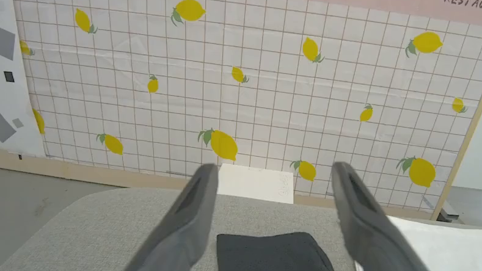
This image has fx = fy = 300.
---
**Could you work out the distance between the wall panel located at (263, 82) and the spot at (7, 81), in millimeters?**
750

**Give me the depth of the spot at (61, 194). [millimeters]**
981

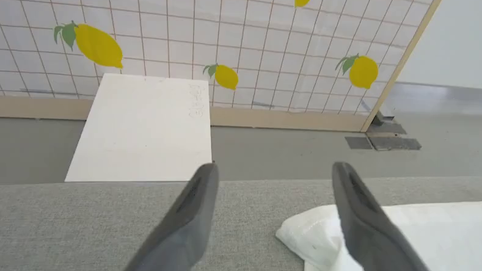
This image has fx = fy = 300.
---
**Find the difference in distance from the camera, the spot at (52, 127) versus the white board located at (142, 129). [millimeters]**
163

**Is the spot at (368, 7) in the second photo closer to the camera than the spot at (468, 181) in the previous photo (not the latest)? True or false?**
True

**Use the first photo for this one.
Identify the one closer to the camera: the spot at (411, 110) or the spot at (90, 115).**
spot at (411, 110)

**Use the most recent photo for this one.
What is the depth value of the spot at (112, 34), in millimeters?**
609

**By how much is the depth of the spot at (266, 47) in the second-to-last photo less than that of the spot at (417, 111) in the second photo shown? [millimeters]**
222

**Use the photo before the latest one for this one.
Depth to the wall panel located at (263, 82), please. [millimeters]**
814

